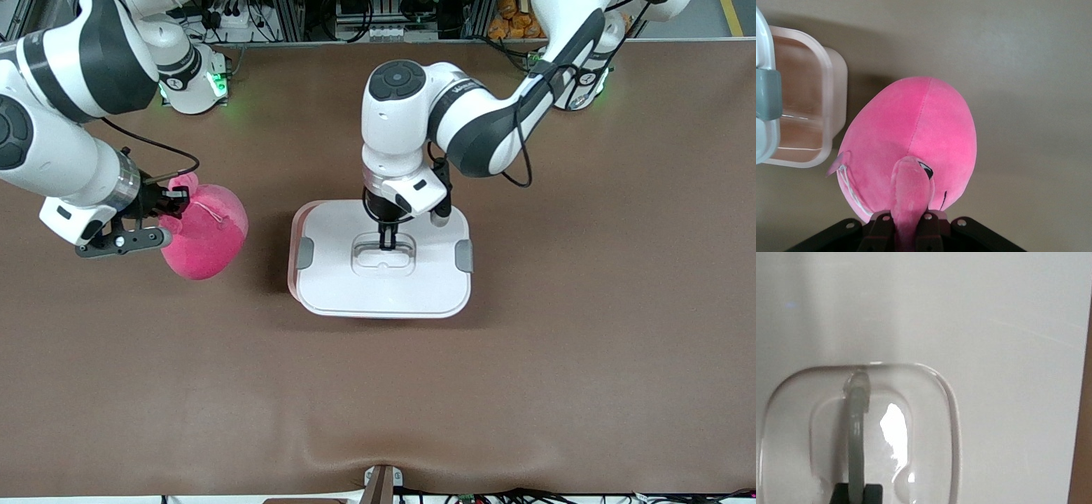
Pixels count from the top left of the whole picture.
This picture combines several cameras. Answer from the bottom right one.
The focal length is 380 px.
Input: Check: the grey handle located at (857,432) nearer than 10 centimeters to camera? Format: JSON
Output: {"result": false}
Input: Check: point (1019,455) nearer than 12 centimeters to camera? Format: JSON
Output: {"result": false}
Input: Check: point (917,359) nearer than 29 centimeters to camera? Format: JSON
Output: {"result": true}
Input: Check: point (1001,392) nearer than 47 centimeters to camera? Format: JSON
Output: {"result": true}
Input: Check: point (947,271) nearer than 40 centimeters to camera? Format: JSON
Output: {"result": true}
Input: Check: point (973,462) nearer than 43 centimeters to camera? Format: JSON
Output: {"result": true}
